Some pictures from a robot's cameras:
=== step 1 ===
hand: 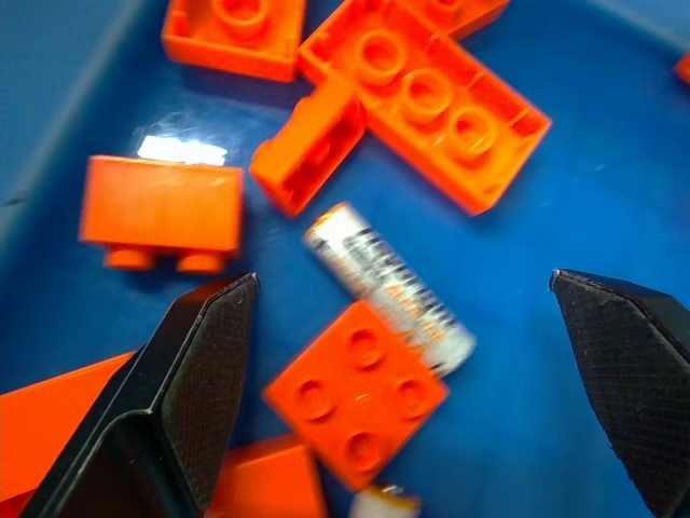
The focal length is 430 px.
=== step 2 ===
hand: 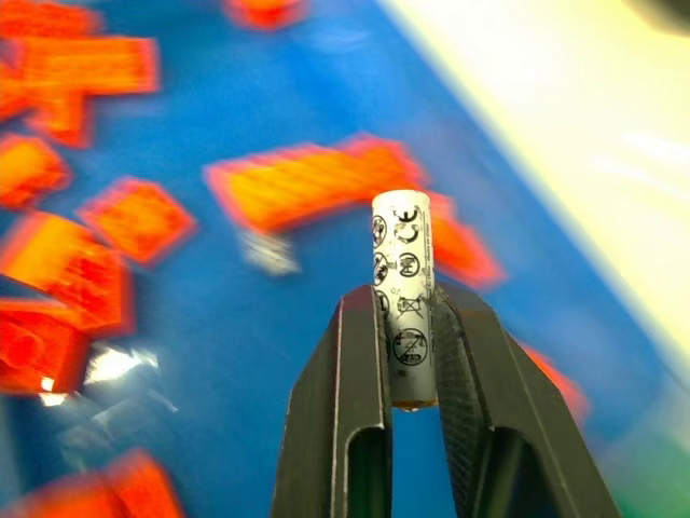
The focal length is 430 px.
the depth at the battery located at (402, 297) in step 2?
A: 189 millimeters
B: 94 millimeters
B
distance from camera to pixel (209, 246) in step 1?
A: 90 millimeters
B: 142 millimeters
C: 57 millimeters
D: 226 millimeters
A
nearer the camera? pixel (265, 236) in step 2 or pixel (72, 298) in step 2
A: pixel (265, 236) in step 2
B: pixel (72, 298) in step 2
B
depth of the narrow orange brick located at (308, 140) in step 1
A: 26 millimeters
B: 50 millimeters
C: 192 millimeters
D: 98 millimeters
D
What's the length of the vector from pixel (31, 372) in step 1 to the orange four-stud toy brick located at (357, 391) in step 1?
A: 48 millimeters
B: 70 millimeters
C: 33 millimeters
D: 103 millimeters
B
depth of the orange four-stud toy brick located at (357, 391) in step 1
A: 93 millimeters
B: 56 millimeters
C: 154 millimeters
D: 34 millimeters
A
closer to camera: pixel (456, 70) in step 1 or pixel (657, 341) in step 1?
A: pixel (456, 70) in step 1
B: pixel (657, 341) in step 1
B
